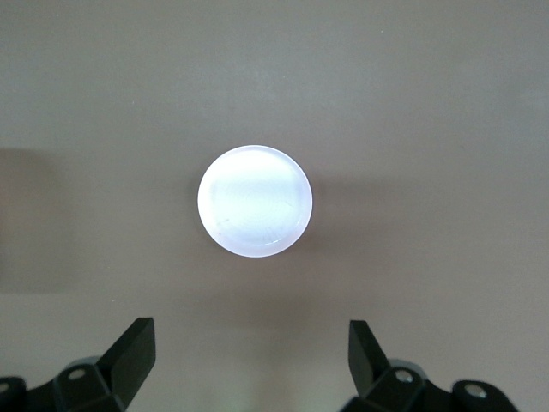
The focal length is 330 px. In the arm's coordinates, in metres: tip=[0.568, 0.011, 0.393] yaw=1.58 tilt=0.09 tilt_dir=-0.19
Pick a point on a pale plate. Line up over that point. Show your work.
Pale plate: pixel (255, 200)
Where the gripper would land: (271, 196)
Gap right in the image ≈ -0.027 m
Gap up in the image ≈ -0.006 m
Image right, in the arm's axes = (cos(yaw), sin(yaw)) = (cos(1.58), sin(1.58)) = (-0.009, 1.000)
Image up, in the arm's axes = (-sin(yaw), cos(yaw)) = (-1.000, -0.009)
Move = gap right × image right + gap up × image up = -0.027 × (-0.009, 1.000) + (-0.006) × (-1.000, -0.009) = (0.006, -0.027) m
Goal = tip + move = (0.568, 0.011) + (0.006, -0.027) = (0.574, -0.016) m
Distance to move = √(0.006² + (-0.027)²) = 0.028 m
Lined up to begin with (within 0.02 m)? 0.028 ≥ 0.02, so no
